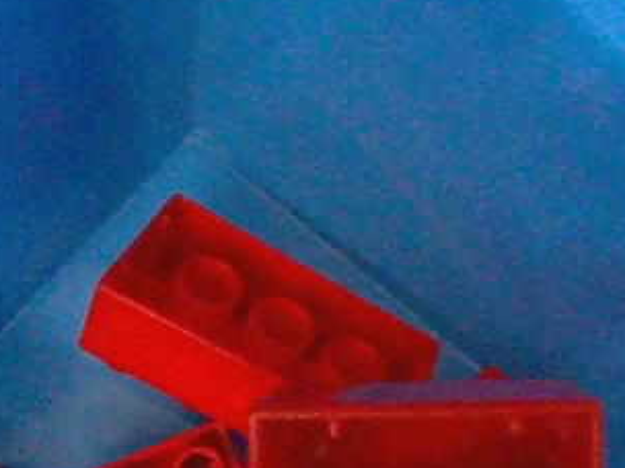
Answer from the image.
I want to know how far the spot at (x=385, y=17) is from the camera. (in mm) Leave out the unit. 111
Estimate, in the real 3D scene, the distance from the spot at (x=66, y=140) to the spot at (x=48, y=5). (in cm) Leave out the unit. 3.6
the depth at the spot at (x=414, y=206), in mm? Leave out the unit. 144
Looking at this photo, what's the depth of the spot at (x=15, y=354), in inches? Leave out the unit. 6.8
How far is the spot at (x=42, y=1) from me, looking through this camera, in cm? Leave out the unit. 10.6
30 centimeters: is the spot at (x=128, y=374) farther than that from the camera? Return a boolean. false
